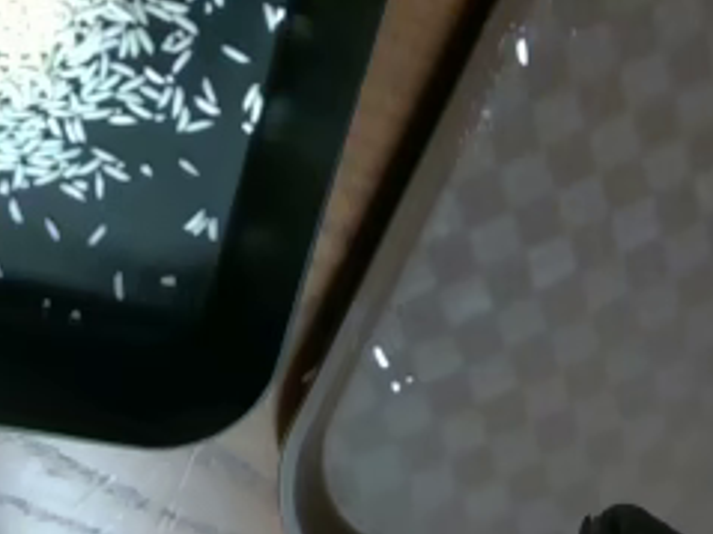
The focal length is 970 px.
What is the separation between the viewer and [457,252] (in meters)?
0.25

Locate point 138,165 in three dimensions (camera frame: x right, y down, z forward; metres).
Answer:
(-0.051, -0.024, 0.224)

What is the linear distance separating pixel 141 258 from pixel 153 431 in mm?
45

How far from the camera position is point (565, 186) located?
0.839 ft

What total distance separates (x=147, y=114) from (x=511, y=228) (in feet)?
0.32

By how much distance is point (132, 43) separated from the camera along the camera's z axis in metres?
0.21

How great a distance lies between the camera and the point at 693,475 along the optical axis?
0.30 meters

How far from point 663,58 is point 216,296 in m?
0.13

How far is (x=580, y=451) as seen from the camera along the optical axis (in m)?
0.29

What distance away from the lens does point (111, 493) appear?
25.4 cm

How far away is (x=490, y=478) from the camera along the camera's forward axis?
281mm

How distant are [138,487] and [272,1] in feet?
0.43

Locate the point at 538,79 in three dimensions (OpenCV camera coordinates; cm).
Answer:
(4.5, -4.7, 24.4)

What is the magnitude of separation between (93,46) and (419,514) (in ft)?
0.51

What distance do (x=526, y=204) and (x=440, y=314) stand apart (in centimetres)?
3.6

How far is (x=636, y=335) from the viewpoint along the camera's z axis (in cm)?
27.7

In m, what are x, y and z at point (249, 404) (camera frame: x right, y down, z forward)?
(-0.024, 0.030, 0.211)

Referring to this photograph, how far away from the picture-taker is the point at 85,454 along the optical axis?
0.816ft
